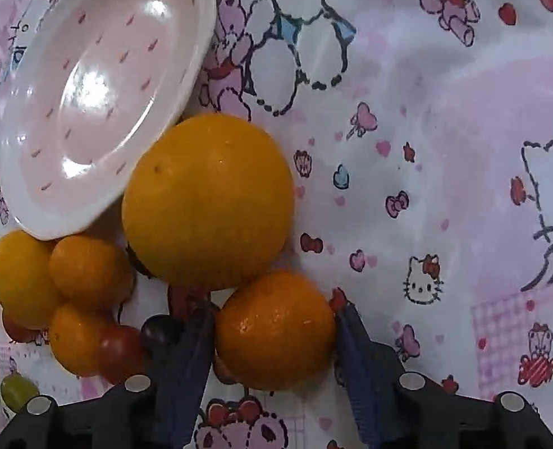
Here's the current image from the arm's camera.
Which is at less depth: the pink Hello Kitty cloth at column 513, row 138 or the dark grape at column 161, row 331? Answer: Looks like the pink Hello Kitty cloth.
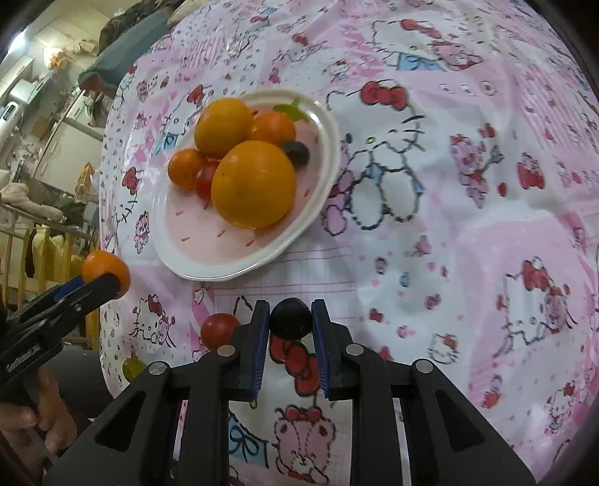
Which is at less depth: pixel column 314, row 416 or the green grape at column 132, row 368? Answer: Looks like pixel column 314, row 416.
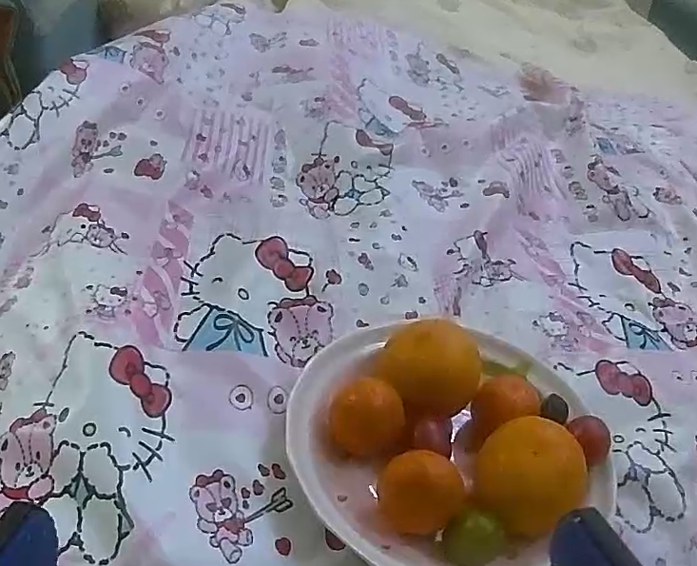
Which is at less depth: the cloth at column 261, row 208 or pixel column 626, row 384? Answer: Looks like pixel column 626, row 384.
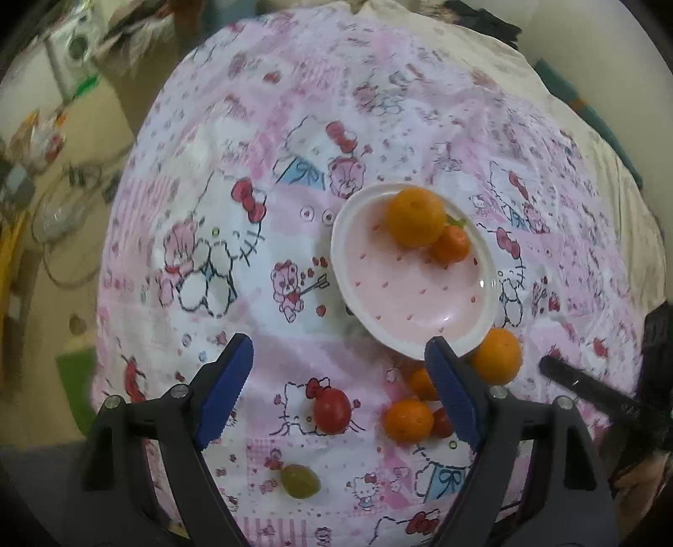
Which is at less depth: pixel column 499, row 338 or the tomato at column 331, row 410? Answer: Looks like the tomato at column 331, row 410.
